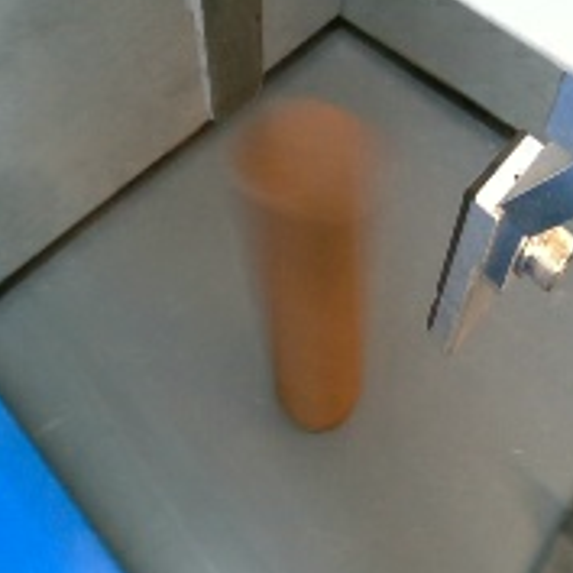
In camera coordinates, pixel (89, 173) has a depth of 286 millimeters.
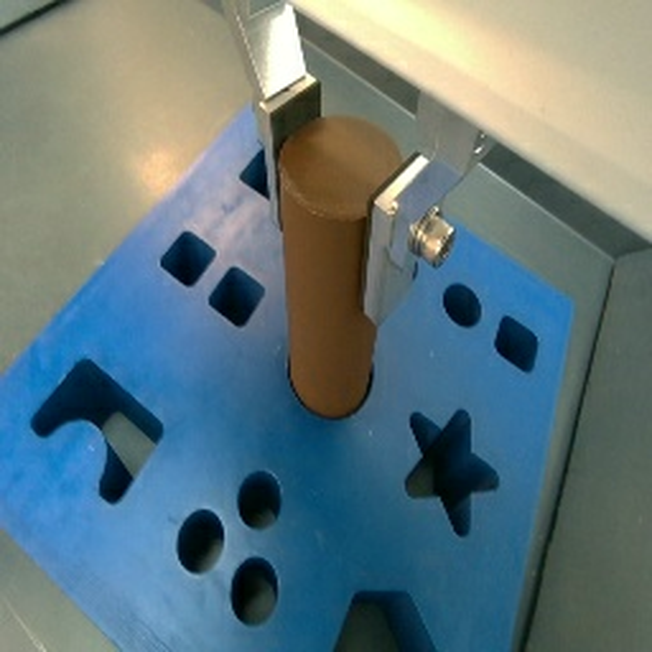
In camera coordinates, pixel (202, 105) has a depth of 345 millimeters.
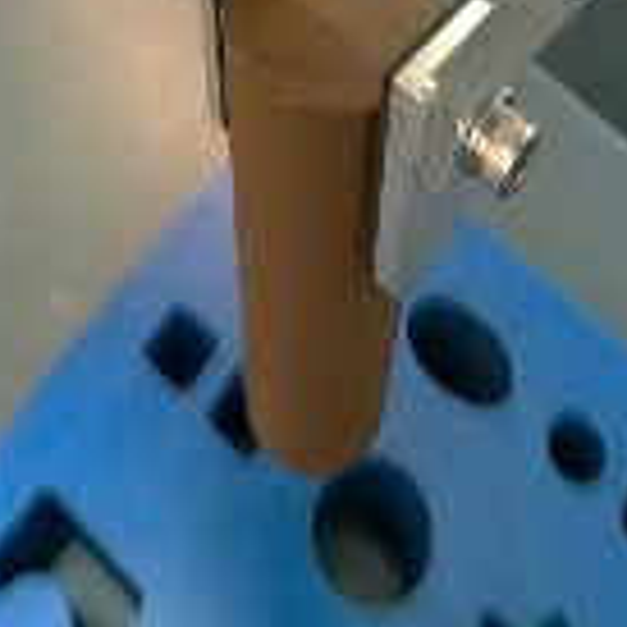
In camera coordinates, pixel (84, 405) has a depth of 265 millimeters.
